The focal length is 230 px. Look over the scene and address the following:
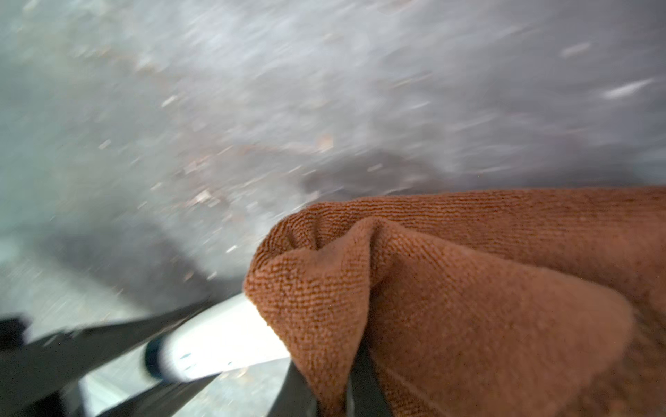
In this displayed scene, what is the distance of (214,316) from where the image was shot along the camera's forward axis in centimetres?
12.3

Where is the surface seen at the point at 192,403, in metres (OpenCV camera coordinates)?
(-0.108, 0.148, 0.186)

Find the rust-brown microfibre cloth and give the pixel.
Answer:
(450, 307)

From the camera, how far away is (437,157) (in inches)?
3.71

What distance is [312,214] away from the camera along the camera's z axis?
98 millimetres

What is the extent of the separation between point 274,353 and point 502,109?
0.138m

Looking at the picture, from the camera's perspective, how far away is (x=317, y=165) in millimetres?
108

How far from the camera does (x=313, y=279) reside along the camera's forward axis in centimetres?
7.1

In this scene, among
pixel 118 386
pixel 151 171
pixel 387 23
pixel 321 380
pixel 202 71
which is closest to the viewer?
pixel 321 380

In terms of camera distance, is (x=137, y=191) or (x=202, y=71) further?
(x=137, y=191)

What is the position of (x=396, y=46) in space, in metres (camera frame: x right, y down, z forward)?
(0.026, -0.056, 0.088)

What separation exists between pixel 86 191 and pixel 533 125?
247mm

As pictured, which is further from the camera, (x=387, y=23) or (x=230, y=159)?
(x=230, y=159)

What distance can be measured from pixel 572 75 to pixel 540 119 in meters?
0.014

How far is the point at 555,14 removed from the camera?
0.075m

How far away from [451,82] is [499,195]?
0.044 metres

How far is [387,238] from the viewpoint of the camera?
0.087m

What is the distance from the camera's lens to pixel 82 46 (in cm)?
12.7
